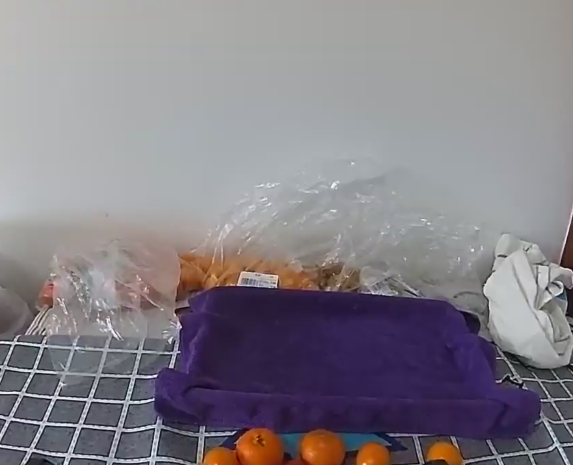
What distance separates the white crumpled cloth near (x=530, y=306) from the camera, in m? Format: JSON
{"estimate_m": 0.500}
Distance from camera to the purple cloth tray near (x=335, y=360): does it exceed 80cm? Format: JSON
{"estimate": false}
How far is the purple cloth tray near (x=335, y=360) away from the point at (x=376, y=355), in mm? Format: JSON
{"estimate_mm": 55}
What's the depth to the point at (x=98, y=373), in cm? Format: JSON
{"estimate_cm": 41.9}
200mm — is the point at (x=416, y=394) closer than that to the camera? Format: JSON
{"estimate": false}
